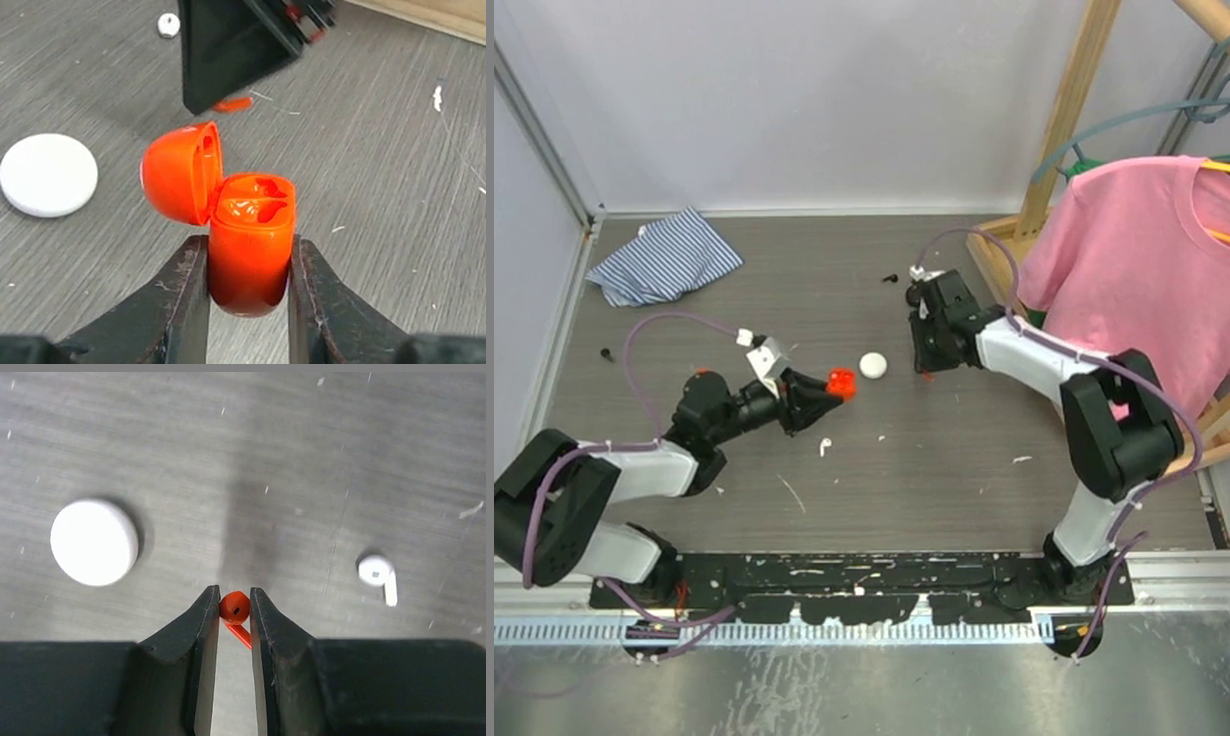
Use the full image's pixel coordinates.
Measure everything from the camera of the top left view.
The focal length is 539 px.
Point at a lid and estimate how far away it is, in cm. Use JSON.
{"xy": [179, 172], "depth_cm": 12.5}
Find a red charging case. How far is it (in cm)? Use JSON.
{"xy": [252, 269], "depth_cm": 12.5}
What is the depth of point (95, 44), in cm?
36.9
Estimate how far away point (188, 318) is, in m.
0.095
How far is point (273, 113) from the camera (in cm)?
37.1
